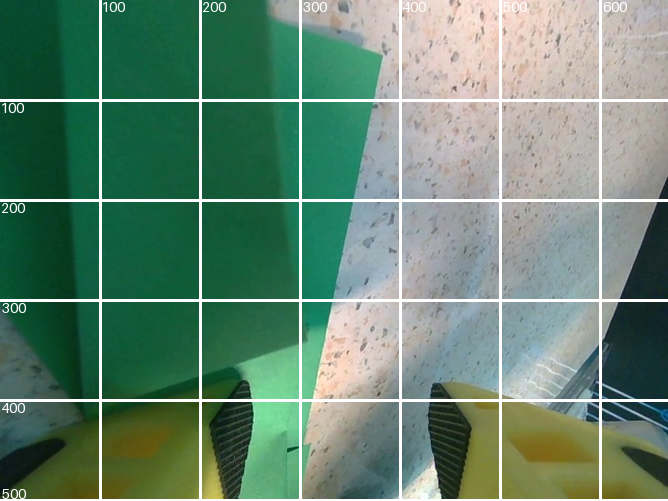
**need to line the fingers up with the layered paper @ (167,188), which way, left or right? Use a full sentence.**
The side of the gripper that the layered paper @ (167,188) is on is the left.

